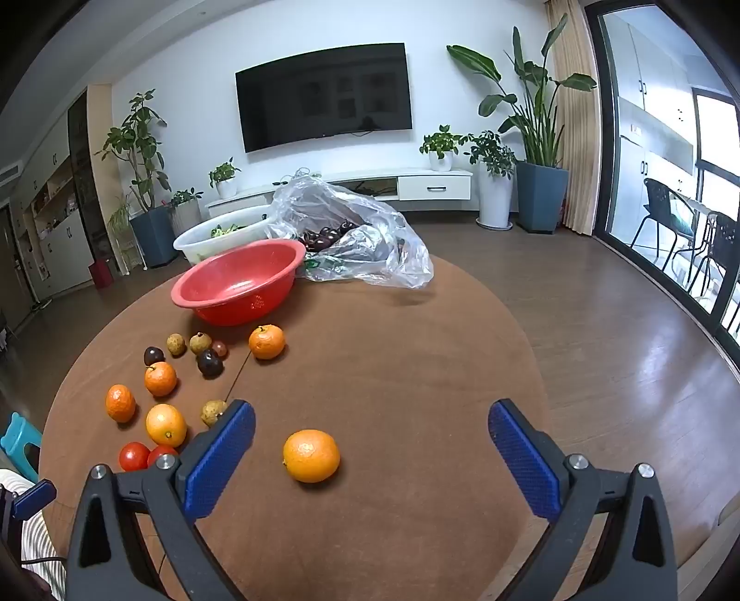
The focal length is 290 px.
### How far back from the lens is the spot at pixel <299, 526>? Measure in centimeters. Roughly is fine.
14 centimeters

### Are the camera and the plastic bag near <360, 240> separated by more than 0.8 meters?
nope

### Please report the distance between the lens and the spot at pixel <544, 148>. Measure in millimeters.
1474 millimeters

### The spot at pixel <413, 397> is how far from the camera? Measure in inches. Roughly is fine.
9 inches

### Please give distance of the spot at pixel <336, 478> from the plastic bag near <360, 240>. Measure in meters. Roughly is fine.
0.32 meters

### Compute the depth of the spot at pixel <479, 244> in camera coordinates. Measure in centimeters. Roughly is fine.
171 centimeters

